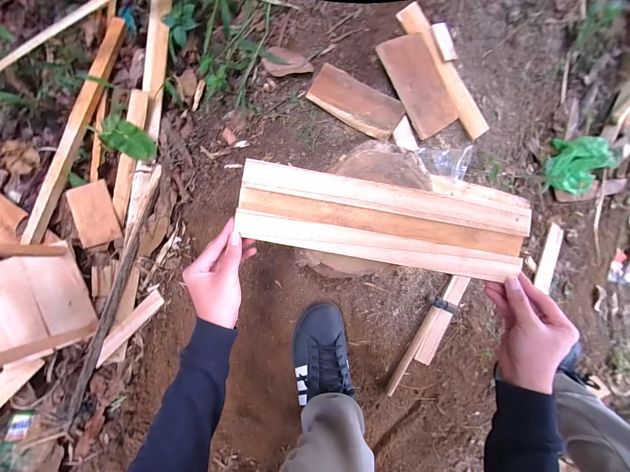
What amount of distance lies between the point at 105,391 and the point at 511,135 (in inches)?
44.45

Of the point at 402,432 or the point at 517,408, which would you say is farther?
the point at 402,432

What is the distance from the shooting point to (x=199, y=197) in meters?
0.601

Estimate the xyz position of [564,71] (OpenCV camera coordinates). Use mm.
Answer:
(634, -419, 682)

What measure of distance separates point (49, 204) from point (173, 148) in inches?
14.40

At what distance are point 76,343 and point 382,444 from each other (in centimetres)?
76.1

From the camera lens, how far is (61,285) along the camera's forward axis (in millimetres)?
654

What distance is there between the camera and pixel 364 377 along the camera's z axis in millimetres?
574

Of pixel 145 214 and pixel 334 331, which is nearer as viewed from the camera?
pixel 334 331

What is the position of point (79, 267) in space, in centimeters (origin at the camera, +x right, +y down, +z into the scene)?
(-59.0, 7.8, 67.1)

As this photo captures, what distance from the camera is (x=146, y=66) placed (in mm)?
670

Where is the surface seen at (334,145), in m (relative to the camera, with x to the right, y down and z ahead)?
(0.040, -0.184, 0.541)

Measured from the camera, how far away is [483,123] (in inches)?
21.85

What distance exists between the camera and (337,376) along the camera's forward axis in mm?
476

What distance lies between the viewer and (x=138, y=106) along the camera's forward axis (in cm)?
64.2

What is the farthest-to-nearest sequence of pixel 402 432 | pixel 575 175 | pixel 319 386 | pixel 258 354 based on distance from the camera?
pixel 575 175 > pixel 402 432 > pixel 258 354 > pixel 319 386

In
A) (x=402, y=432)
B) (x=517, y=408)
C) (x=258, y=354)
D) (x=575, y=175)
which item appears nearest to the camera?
(x=517, y=408)

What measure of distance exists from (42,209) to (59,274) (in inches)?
7.01

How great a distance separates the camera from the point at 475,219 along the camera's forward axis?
0.364 meters

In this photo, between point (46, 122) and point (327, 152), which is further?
point (46, 122)

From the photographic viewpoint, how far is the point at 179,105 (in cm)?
67.6

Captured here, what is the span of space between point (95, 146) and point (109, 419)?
26.94 inches

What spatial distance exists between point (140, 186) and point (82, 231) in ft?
0.632
